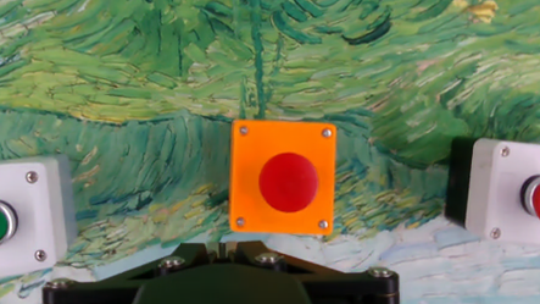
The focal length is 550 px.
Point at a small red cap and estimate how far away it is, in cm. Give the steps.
Pixel: (288, 175)
Edge pixels: (288, 153), (288, 211)
Size in pixels = 211 - 153 = 58 px
Physical size ≈ 3.9 cm
Depth = focal length × physical size / size in pixels = 550 × 3.9 / 58 = 37.0 cm
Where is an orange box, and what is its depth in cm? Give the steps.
Pixel: (263, 138)
Edge pixels: (280, 232), (284, 122)
Size in pixels = √((284 - 280)² + (232 - 122)²) = 110 px
Physical size ≈ 7.7 cm
Depth = focal length × physical size / size in pixels = 550 × 7.7 / 110 = 38.5 cm
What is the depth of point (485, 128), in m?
0.46
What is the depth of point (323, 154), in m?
0.39
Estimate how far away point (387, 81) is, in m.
0.45
